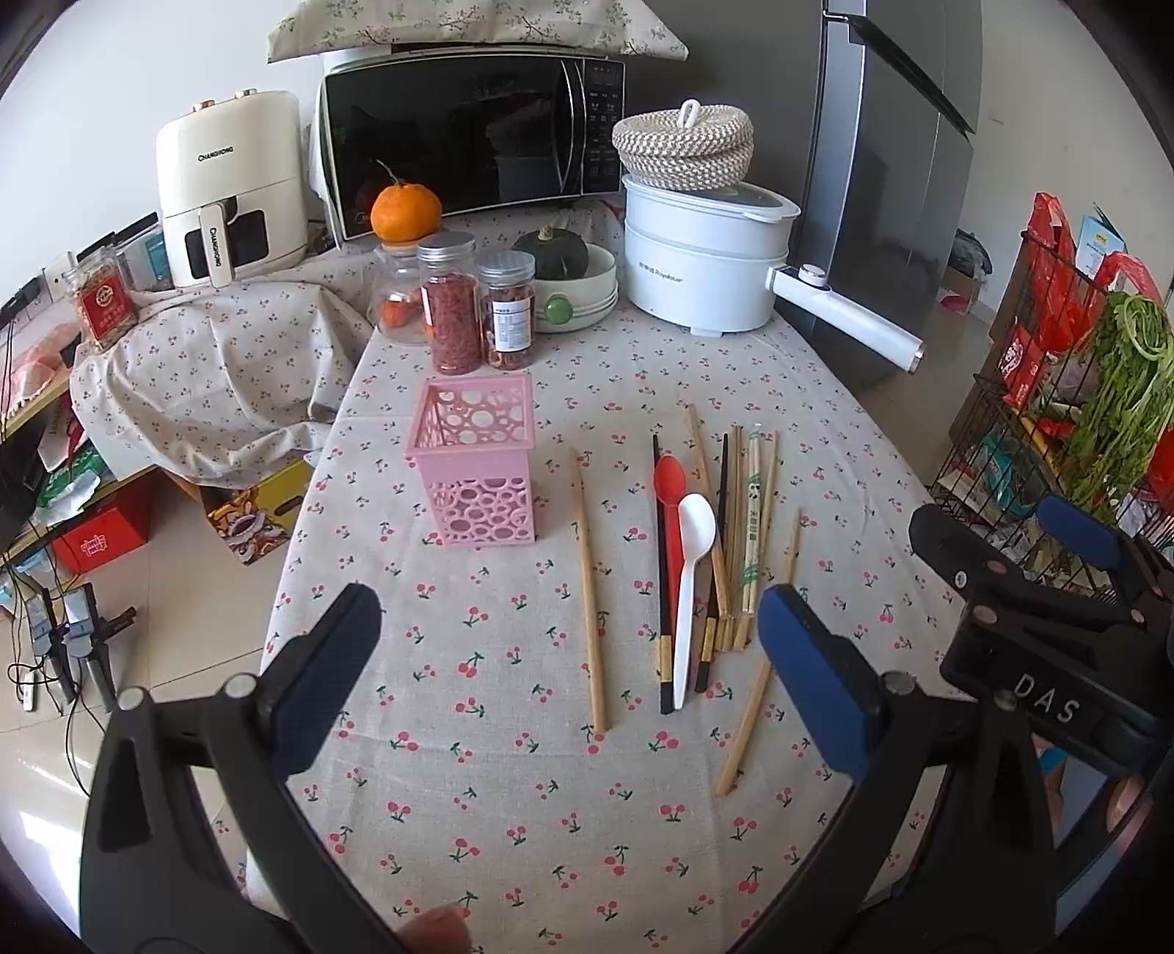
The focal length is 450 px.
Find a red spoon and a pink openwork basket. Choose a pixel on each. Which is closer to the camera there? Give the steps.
Red spoon: at (670, 488), depth ≈ 34.9 cm
Pink openwork basket: at (486, 448), depth ≈ 25.4 cm
Compare the depths: 25.4 < 34.9
Answer: pink openwork basket
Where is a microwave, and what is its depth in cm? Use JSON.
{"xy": [491, 127], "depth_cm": 49.8}
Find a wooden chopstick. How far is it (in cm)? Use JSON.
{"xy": [580, 498], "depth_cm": 35.3}
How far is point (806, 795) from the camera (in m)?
0.183
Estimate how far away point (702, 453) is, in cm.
38.6
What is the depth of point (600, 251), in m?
0.552
